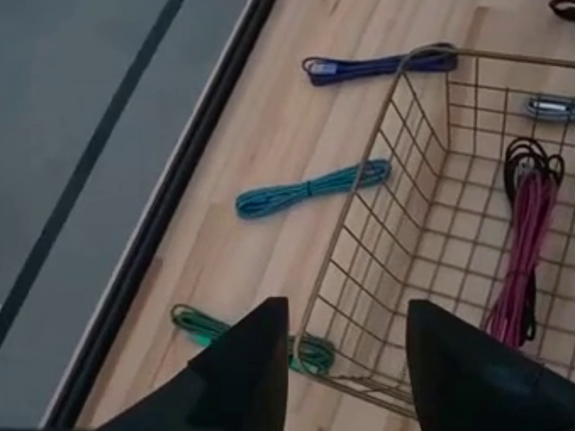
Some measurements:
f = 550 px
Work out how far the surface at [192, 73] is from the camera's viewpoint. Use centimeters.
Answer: approx. 188.7 cm
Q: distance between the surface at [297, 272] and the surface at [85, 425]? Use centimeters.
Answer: approx. 26.5 cm
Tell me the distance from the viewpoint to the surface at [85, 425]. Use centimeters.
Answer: approx. 55.3 cm
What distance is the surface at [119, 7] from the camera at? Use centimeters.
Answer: approx. 216.7 cm
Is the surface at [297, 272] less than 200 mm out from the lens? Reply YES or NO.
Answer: NO
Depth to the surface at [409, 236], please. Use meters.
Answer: approx. 0.523 m
